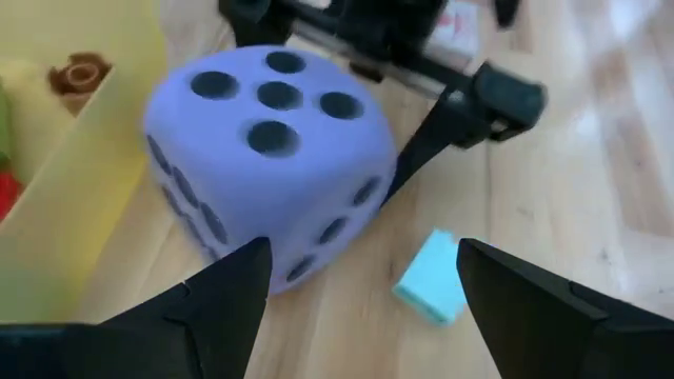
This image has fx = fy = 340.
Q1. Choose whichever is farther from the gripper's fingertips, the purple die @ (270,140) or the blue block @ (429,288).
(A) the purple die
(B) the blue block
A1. B

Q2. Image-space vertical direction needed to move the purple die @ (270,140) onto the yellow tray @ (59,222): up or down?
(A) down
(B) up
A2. A

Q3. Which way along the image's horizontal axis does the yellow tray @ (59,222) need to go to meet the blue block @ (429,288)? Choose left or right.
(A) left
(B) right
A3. B

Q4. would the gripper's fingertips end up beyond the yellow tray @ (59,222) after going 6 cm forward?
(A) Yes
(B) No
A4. A

